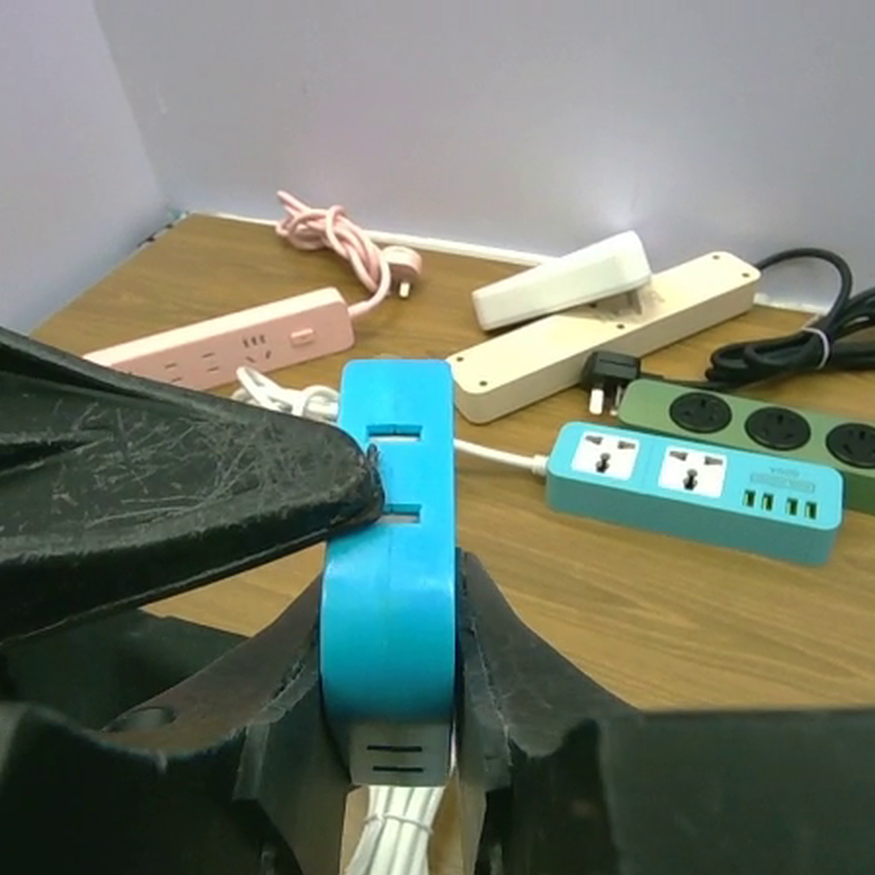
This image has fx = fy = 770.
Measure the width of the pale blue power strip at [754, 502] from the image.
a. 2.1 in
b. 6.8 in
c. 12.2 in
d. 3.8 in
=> a
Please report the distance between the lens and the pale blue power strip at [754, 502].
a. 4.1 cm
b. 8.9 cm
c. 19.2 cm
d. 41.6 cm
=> d
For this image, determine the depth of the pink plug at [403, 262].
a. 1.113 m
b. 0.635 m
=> b
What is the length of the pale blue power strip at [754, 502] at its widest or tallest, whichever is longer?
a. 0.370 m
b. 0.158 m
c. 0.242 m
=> b
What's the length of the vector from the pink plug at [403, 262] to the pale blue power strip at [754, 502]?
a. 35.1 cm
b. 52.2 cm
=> a
